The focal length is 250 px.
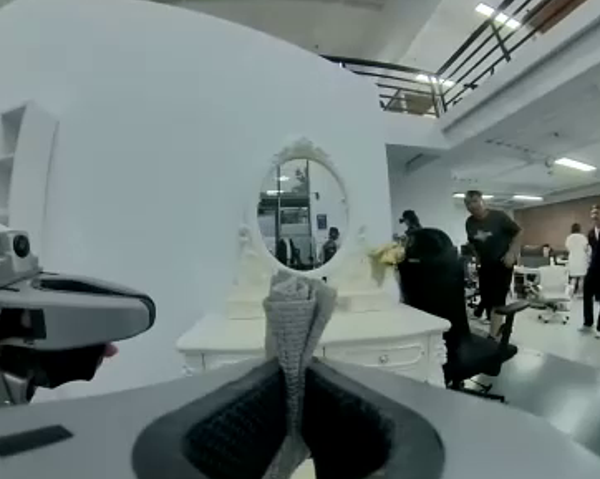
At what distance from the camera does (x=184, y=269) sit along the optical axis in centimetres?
117.2

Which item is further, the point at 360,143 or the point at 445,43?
the point at 445,43

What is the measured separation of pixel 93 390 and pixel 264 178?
5.159 feet

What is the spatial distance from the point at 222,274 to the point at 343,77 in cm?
134.5

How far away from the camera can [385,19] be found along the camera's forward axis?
3593 mm

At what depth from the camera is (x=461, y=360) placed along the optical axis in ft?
3.448

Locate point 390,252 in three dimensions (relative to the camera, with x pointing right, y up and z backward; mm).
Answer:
(452, -67, -1210)

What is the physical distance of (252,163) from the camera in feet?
4.069

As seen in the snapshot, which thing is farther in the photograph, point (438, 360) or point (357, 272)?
point (357, 272)

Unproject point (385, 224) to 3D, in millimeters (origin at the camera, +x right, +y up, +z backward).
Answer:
(459, 79, -1303)

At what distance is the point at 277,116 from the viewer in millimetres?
1268

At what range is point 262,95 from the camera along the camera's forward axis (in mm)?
1267

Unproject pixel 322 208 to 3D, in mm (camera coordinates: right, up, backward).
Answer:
(117, 164, -1295)

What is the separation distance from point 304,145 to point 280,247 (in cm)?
53.9

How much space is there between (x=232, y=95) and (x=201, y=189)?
56.2 cm

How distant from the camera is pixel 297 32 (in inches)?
166.97

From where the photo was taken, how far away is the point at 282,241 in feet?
4.100

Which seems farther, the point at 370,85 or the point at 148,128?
the point at 370,85

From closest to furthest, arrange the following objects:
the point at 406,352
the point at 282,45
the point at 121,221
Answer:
the point at 406,352
the point at 121,221
the point at 282,45

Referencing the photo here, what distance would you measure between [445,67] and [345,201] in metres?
3.551

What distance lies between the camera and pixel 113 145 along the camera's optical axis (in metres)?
1.141

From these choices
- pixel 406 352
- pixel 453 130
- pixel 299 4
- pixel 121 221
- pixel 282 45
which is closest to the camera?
pixel 406 352

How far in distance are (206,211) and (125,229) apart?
453 mm
